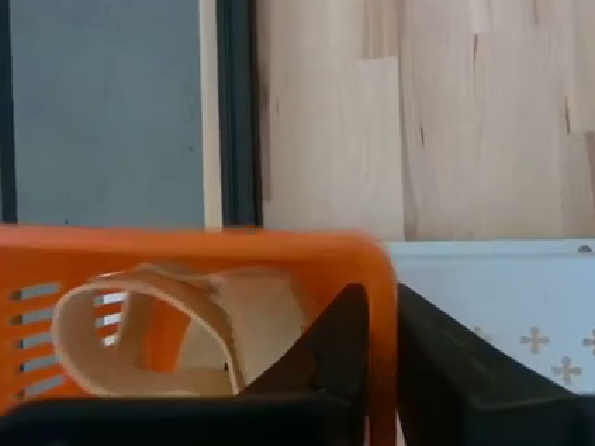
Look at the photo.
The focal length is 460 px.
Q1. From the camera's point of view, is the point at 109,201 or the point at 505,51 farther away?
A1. the point at 109,201

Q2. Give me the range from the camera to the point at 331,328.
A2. 0.08 m

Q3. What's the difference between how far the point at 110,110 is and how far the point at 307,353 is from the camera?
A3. 1.45 m

